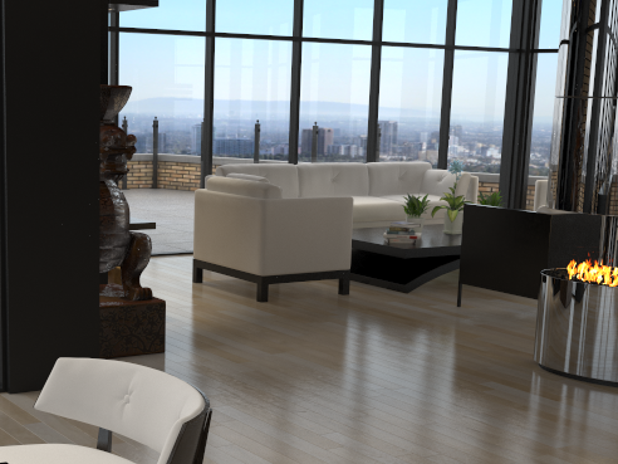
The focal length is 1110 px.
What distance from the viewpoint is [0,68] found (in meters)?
5.14

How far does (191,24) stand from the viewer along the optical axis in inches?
405

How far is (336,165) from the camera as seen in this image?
11.0m

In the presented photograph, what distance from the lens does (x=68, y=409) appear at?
3.22 metres

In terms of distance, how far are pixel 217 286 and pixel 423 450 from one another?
4211 mm

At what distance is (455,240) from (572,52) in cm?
334

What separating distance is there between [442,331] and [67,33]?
3.25 m

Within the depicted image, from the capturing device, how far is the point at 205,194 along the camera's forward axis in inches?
339

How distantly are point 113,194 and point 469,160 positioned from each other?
273 inches

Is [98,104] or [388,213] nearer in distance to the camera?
[98,104]

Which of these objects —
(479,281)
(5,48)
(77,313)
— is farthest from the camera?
(479,281)

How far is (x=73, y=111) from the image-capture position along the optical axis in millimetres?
5329

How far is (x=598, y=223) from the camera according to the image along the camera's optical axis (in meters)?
7.73

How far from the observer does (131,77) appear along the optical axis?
9974mm

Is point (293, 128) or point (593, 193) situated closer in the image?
point (593, 193)

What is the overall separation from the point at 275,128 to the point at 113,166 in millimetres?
4950

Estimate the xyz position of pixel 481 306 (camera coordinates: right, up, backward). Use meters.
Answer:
(1.25, -0.55, -8.25)

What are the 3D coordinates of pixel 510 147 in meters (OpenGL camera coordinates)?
(2.23, 0.92, -12.81)

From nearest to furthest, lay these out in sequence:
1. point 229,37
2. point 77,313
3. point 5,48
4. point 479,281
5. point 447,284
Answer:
point 5,48, point 77,313, point 479,281, point 447,284, point 229,37

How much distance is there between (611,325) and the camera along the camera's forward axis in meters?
5.93

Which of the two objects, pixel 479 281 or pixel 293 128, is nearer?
pixel 479 281

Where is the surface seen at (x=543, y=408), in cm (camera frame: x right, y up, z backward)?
(113, -86, -549)

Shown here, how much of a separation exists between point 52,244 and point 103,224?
80 centimetres
